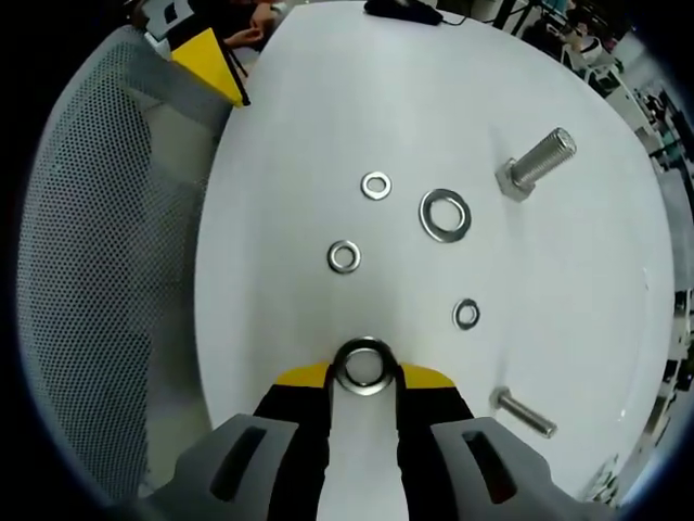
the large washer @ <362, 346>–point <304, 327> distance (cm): 4
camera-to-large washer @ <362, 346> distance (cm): 12
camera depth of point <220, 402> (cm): 12
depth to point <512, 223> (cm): 13
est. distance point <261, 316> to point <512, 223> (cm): 18
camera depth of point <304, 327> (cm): 13
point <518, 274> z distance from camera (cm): 13
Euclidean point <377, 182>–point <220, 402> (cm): 19
